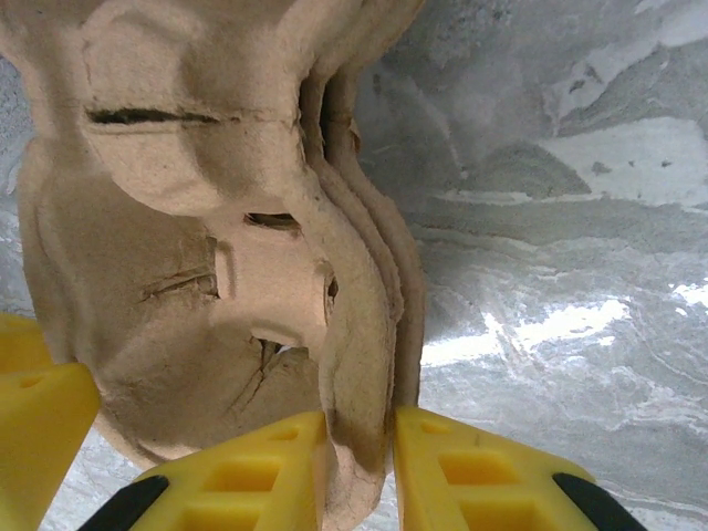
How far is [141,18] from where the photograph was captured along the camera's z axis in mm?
75

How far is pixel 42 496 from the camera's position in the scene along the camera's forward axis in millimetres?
100

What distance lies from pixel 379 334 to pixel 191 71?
2.29 inches

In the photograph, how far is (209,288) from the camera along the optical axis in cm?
14.4

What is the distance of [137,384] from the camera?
0.132 metres

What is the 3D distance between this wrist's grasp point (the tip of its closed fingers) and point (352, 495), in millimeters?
19

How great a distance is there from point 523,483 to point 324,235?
0.052m

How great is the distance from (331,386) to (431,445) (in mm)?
26

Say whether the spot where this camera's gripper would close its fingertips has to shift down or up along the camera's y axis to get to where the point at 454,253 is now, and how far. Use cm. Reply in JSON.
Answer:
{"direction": "up", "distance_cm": 3.9}

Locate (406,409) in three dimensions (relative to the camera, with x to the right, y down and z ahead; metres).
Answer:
(0.010, 0.029, 0.088)

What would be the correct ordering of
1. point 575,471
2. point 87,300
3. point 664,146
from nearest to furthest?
point 575,471
point 664,146
point 87,300

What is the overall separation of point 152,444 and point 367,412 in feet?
0.256

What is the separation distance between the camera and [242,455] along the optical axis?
0.071m

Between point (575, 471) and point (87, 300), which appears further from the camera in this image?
point (87, 300)

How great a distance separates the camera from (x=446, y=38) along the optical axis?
0.107m

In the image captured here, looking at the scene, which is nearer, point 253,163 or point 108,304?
point 253,163

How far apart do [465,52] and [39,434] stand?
0.136 meters

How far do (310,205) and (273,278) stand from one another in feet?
0.199

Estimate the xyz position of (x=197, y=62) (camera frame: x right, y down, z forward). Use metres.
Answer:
(-0.027, -0.035, 0.074)

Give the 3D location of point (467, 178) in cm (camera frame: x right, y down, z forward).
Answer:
(3.0, -2.4, 11.7)

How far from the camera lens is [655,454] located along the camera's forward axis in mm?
123

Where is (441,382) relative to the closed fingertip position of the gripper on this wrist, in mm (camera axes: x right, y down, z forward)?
(28, 4, 51)

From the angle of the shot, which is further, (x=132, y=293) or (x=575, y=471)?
(x=132, y=293)

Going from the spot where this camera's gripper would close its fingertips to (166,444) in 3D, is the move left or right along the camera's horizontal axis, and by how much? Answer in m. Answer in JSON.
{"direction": "left", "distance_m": 0.058}

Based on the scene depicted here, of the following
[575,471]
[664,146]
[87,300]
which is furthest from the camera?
[87,300]

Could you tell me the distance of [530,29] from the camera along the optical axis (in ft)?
0.324

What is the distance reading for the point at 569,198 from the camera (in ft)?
0.356
